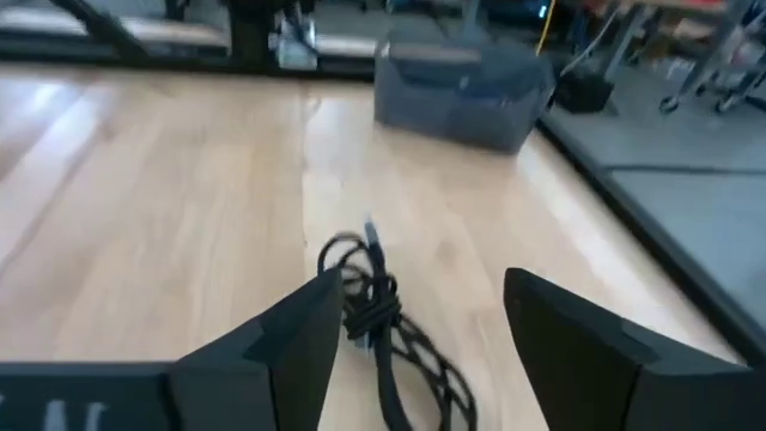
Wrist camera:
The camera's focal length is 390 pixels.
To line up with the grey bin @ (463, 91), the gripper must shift right.
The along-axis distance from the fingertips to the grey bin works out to thirty-three centimetres.
